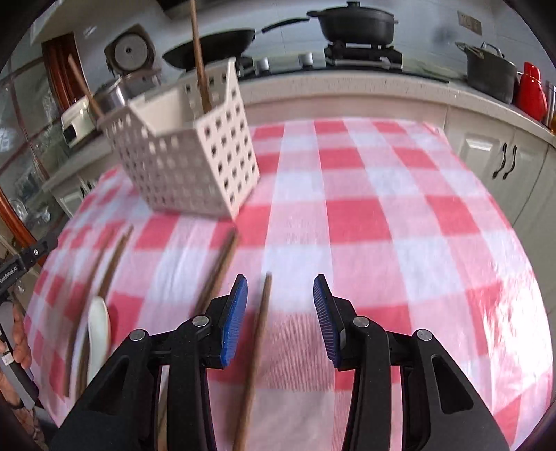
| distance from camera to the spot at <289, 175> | 25.6 centimetres |
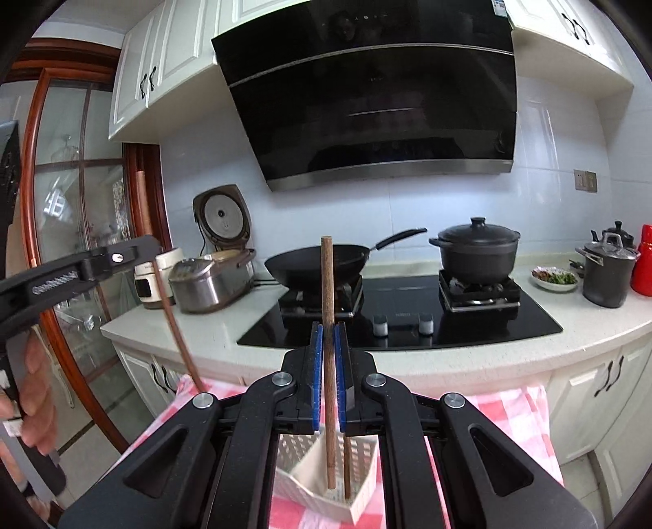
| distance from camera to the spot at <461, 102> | 54.9 centimetres |
